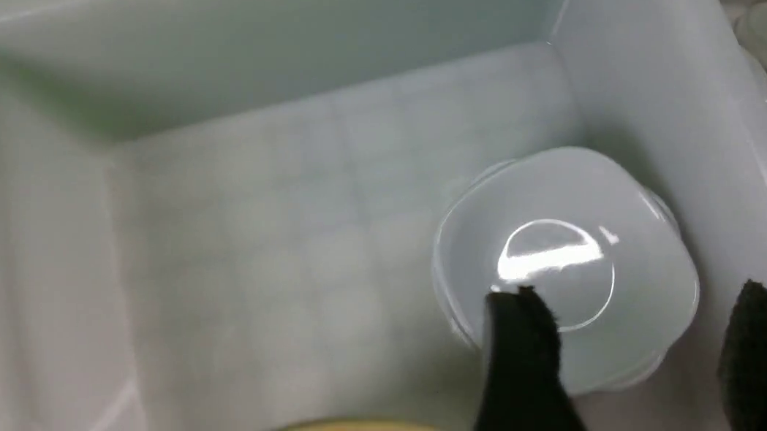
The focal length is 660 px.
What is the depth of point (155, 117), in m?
0.455
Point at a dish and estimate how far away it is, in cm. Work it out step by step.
Pixel: (601, 205)
Edge pixels: (465, 194), (669, 349)
Size in pixels = √((669 − 465)² + (349 − 194)²) = 256 px
Physical size ≈ 12.7 cm
Distance = focal length × physical size ÷ size in pixels = 660 × 12.7 ÷ 256 = 32.7 cm
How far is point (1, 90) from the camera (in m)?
0.376
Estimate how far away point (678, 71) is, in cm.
31.6
